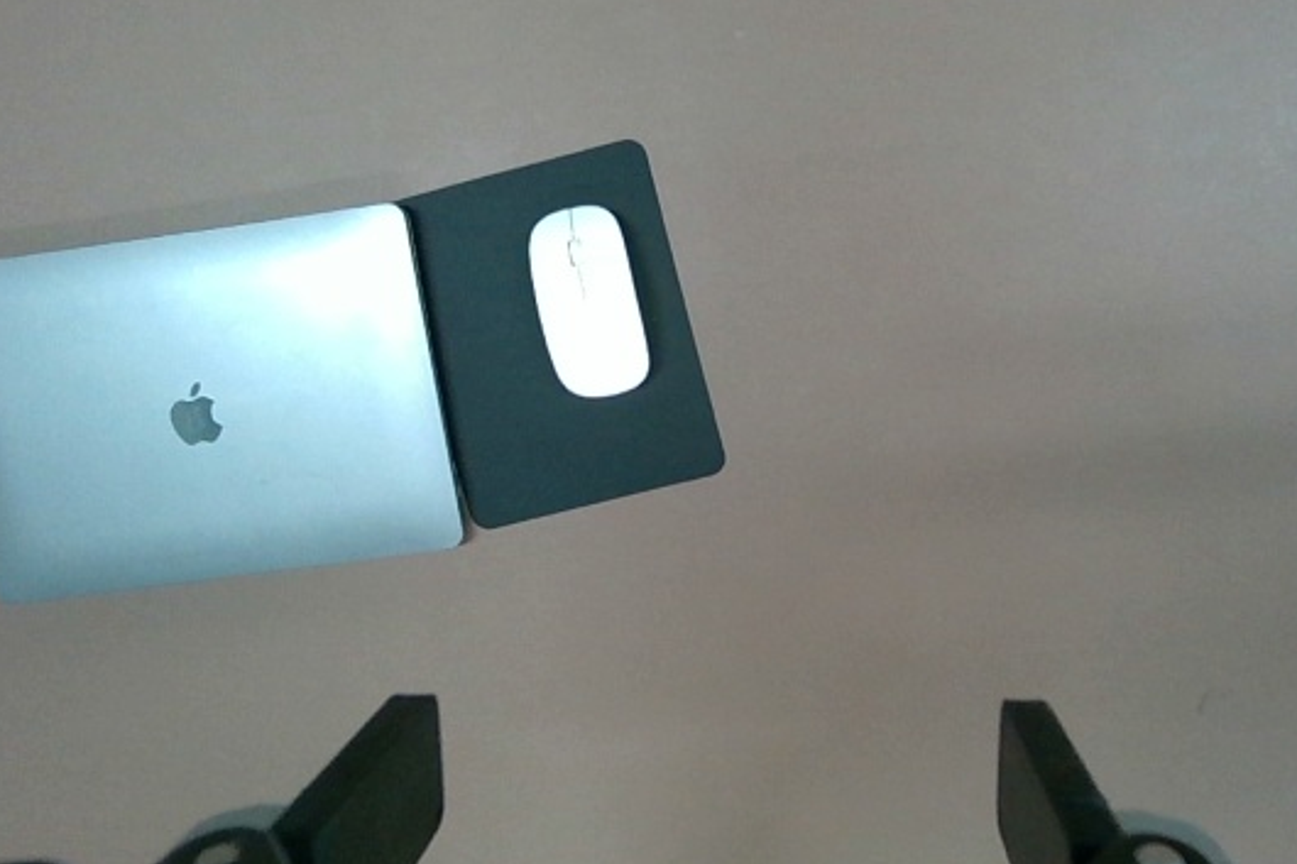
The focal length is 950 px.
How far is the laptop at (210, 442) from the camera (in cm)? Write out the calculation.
Actual size: about 21.0 cm
Endpoints: (180, 235), (229, 574)
Apparent size = sqrt((229 - 180)^2 + (574 - 235)^2) = 343 px
Depth = focal length * actual size / apparent size = 950 * 21.0 / 343 = 58.2 cm
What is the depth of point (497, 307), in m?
0.573
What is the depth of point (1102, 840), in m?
0.115
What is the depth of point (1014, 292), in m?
0.572
